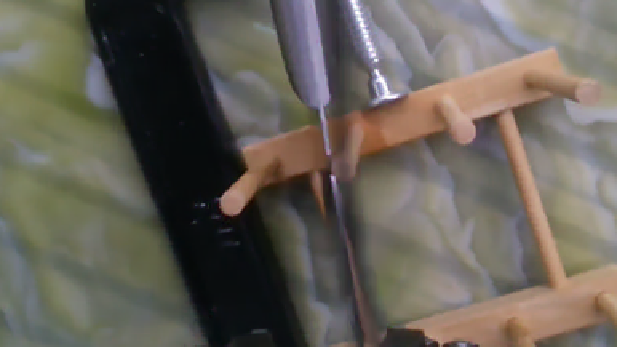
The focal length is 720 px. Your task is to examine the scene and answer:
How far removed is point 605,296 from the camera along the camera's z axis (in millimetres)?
339

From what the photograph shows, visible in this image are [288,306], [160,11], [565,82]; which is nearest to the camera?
[565,82]

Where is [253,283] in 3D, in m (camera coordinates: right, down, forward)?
(-0.027, 0.055, 0.366)

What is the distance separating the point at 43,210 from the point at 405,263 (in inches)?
7.40

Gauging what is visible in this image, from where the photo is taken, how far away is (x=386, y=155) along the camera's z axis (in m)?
0.36

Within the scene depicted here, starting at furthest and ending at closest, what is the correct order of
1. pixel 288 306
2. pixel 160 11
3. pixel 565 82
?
1. pixel 288 306
2. pixel 160 11
3. pixel 565 82

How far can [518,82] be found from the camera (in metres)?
0.34

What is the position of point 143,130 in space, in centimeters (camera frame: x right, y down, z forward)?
(-8.1, -2.1, 35.8)

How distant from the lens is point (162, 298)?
0.38 meters

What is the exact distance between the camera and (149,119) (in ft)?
1.17

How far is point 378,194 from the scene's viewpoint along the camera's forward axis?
366 mm

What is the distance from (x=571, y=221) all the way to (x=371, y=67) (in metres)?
0.13

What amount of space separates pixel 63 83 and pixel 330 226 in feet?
0.50

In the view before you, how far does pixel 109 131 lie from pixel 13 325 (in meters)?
0.12

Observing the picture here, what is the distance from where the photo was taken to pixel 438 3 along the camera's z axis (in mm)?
350

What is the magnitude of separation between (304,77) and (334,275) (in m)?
0.14

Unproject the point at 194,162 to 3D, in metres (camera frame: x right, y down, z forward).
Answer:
(-0.056, -0.006, 0.358)

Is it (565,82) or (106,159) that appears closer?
(565,82)

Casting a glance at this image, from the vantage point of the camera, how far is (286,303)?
1.214ft

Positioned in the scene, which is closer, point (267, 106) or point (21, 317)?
point (267, 106)

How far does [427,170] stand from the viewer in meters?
0.36

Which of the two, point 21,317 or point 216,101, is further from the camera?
point 21,317

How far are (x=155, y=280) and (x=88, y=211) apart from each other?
0.05 metres
